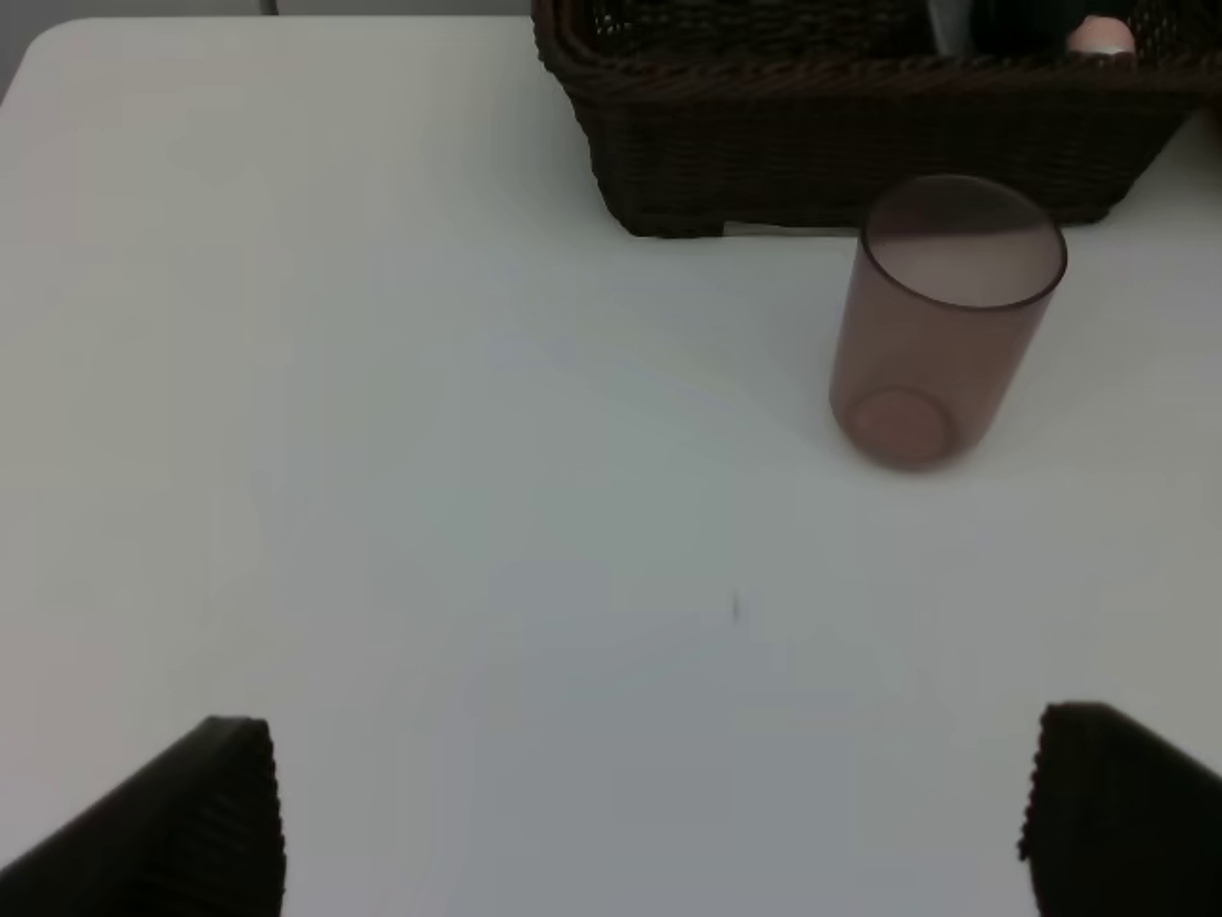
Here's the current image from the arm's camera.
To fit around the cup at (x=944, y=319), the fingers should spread 2.6 inches.
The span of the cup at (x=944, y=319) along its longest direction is 4.2 inches.
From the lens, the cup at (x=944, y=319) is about 14.6 inches away.
